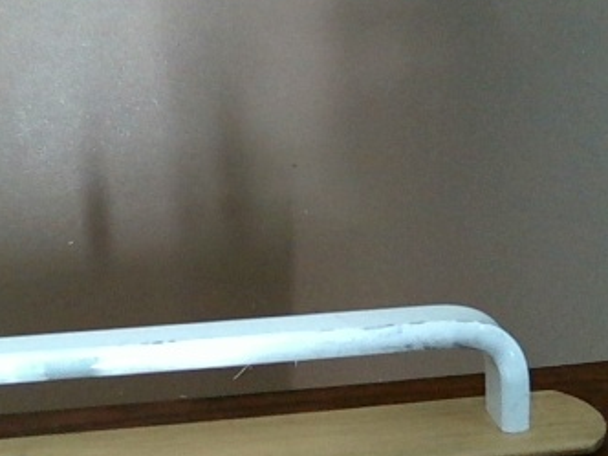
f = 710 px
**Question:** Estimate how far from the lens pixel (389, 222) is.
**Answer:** approximately 31.3 cm

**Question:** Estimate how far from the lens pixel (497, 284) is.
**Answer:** approximately 32.6 cm

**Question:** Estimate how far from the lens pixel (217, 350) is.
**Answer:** approximately 15.9 cm

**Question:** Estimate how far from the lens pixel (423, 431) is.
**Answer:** approximately 17.3 cm

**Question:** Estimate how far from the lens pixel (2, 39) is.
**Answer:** approximately 27.8 cm

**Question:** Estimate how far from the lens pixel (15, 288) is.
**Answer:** approximately 30.7 cm

